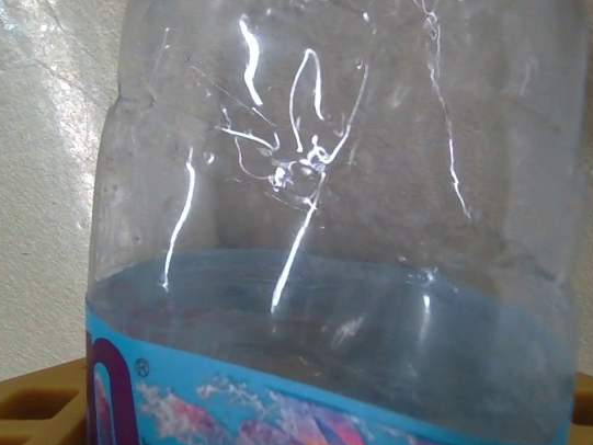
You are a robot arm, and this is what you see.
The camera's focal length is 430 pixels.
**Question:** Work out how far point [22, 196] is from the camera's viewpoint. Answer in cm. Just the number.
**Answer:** 9

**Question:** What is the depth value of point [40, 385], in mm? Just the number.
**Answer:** 74

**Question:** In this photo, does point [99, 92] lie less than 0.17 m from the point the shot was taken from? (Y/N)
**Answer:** Y

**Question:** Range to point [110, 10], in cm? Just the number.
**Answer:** 8

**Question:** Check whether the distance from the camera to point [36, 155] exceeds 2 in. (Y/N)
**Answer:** Y

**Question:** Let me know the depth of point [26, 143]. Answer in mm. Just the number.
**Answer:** 89

